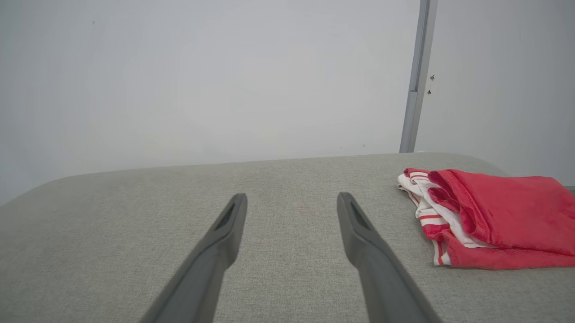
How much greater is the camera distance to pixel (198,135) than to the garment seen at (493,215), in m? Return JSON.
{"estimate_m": 0.43}

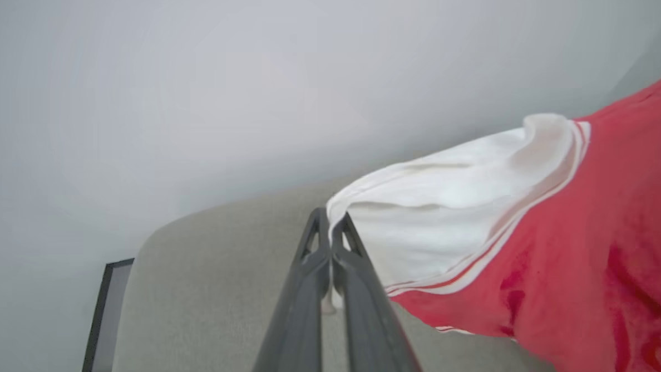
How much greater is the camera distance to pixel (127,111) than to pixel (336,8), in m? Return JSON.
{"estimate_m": 0.06}

